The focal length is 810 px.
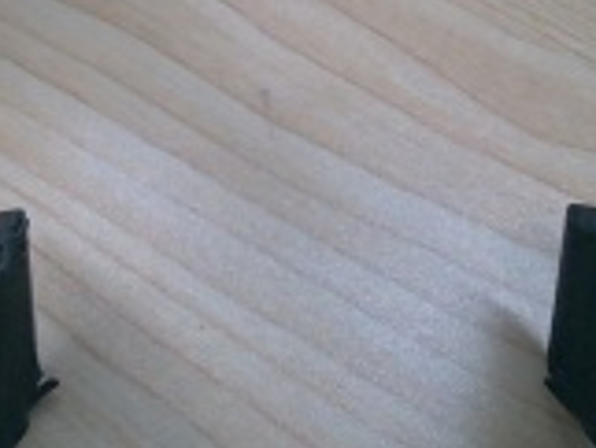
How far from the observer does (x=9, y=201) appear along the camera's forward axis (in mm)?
114

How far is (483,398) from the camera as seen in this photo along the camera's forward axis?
0.346ft

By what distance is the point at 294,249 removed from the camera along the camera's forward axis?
4.47 inches

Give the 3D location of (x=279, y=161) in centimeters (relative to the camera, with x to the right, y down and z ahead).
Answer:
(-0.3, -0.9, 12.1)

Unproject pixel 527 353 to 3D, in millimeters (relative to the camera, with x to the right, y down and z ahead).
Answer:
(30, 17, 109)

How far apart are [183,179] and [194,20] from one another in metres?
0.031

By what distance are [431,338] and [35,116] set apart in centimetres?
6.7

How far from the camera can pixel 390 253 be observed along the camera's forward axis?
0.115 m

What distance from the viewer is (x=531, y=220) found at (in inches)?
4.68

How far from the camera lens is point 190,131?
0.400 ft

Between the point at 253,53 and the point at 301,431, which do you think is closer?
the point at 301,431

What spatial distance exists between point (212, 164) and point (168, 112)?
0.039 feet

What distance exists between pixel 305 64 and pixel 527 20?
0.039m

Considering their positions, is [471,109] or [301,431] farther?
[471,109]

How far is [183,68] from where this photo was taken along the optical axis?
0.419ft

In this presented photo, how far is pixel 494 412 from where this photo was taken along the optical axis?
0.343ft

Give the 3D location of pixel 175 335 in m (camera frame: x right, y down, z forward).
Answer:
(-0.016, 0.015, 0.106)

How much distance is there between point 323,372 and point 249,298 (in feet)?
0.046

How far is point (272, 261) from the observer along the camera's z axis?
112mm

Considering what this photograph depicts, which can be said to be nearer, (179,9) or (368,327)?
(368,327)
